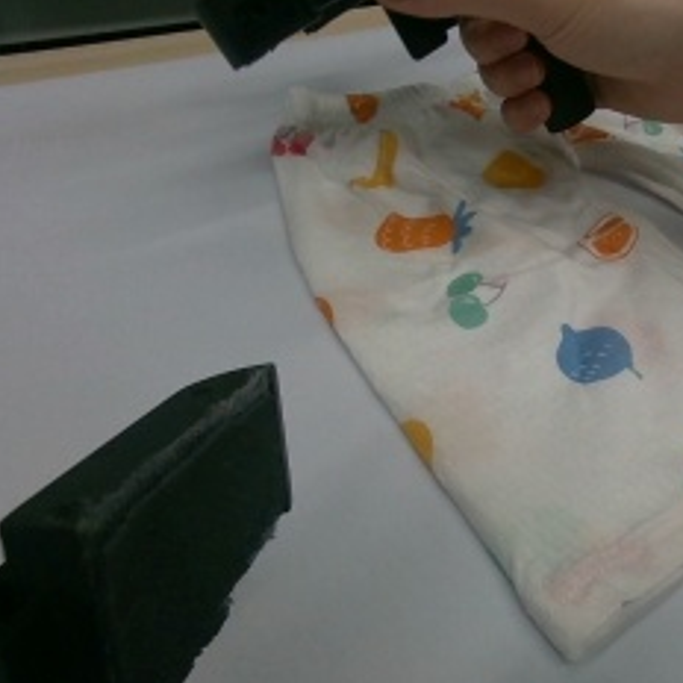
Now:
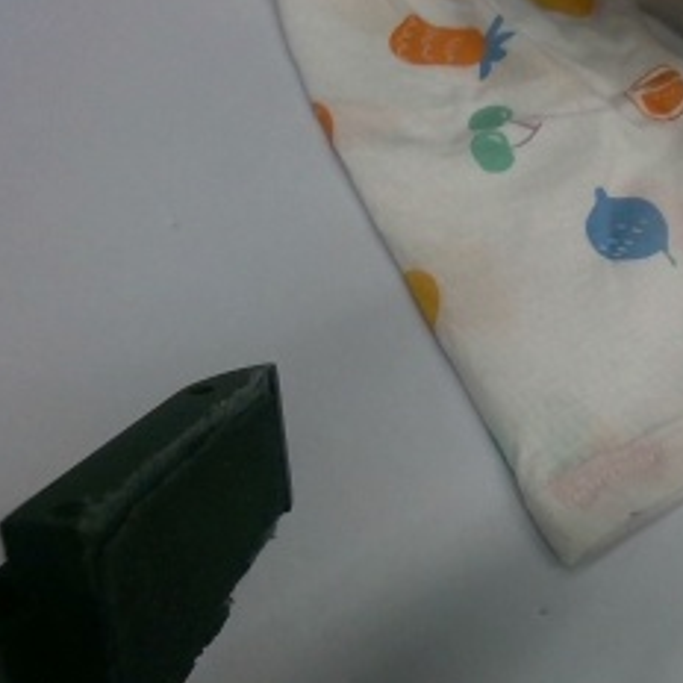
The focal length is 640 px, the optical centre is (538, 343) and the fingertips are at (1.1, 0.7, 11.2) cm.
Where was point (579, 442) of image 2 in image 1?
[569, 546]
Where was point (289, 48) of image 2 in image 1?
[296, 257]
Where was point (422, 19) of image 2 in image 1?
[400, 215]
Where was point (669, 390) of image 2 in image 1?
[649, 488]
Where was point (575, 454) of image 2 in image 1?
[566, 558]
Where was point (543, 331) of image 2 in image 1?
[527, 454]
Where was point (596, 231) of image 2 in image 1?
[566, 361]
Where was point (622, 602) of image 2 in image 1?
out of view
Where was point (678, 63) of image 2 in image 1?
[622, 209]
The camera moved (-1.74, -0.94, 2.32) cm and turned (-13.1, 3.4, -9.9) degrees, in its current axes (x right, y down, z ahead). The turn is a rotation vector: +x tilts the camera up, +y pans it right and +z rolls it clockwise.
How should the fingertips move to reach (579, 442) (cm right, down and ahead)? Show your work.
Match in image 1: (569, 546)
Lens distortion: small
With the camera's turn undone = (569, 546) rotated by (13.1, -3.4, 9.9) degrees = (509, 393)
Parallax in x = 509 − 579 = -70 px
Pixels from centre = 509 − 538 = -29 px
Depth = (focal length × move right − pixels from centre × move ahead) ÷ parallax = (640 × (-1.74) − (-29) × 2.32) ÷ (-70) = (-1113.6 − (-67.28)) ÷ (-70) = -1046.32 ÷ (-70) = 14.9 cm
Right of the camera = (x − centre x) × depth ÷ focal length = (579 − 538) × 14.9 ÷ 640 = 1.0 cm
Down from the camera = (y − centre y) × depth ÷ focal length = (442 − 343) × 14.9 ÷ 640 = 2.3 cm
Offset = (right, down, depth) − fingertips = (1.0, 2.3, 14.9) − (1.1, 0.7, 11.2) = (-0.1, 1.6, 3.7) cm
Between the fingers? no
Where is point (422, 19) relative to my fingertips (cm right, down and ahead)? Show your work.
Match in image 1: (400, 215)
Lens distortion: small
With the camera's turn undone = (400, 215) rotated by (13.1, -3.4, 9.9) degrees = (387, 22)
Parallax in x = 387 − 422 = -35 px
Pixels from centre = 387 − 538 = -151 px
Depth = (focal length × move right − pixels from centre × move ahead) ÷ parallax = (640 × (-1.74) − (-151) × 2.32) ÷ (-35) = (-1113.6 − (-350.32)) ÷ (-35) = -763.28 ÷ (-35) = 21.8 cm
Right of the camera = (x − centre x) × depth ÷ focal length = (422 − 538) × 21.8 ÷ 640 = -4.0 cm
Down from the camera = (y − centre y) × depth ÷ focal length = (19 − 343) × 21.8 ÷ 640 = -11.0 cm
Offset = (right, down, depth) − fingertips = (-4.0, -11.0, 21.8) − (1.1, 0.7, 11.2) = (-5.1, -11.7, 10.6) cm
Between the fingers? no
